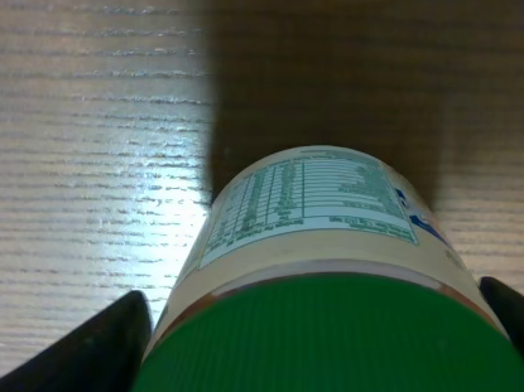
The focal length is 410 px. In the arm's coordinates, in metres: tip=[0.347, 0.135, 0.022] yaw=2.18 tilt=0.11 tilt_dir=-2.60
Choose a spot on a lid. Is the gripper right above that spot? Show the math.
Lid: pixel (339, 335)
Going straight down, the gripper lands at: (302, 250)
Offset right in the image: about 0.006 m
Offset up in the image: about 0.025 m (as if seen from straight overhead; perspective puts the point's pixel below the landing spot)
Image right, in the arm's axes = (cos(yaw), sin(yaw)) = (cos(2.18), sin(2.18)) = (-0.572, 0.820)
Image up, in the arm's axes = (-sin(yaw), cos(yaw)) = (-0.820, -0.572)
Move = offset right * image right + offset up * image up = 0.006 * (-0.572, 0.820) + 0.025 * (-0.820, -0.572) = (-0.024, -0.009) m
Goal = tip + move = (0.347, 0.135) + (-0.024, -0.009) = (0.323, 0.126) m
Length of the move = sqrt((-0.024)^2 + (-0.009)^2) = 0.026 m
Lined up (within 0.02 m)? 0.026 >= 0.02, so no
